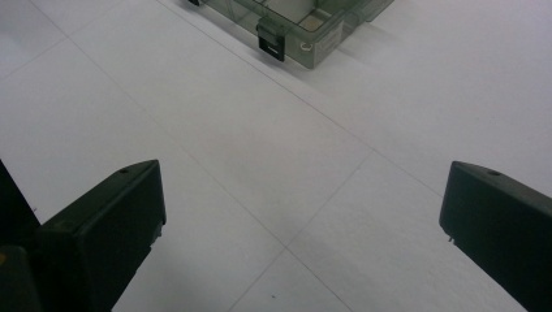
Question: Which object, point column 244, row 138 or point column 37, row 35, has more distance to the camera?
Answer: Point column 37, row 35.

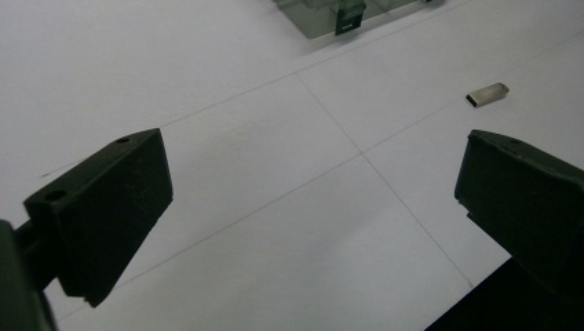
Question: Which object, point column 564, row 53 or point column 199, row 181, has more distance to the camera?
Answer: Point column 564, row 53.

